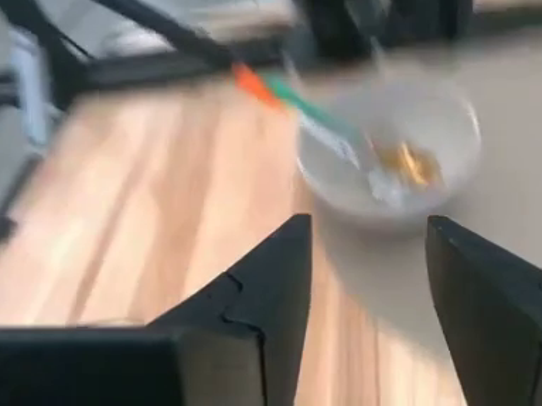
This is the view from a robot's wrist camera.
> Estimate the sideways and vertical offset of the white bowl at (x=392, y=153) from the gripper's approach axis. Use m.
0.05 m to the right, then 0.10 m down
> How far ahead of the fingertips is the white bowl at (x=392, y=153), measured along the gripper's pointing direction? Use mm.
~315 mm
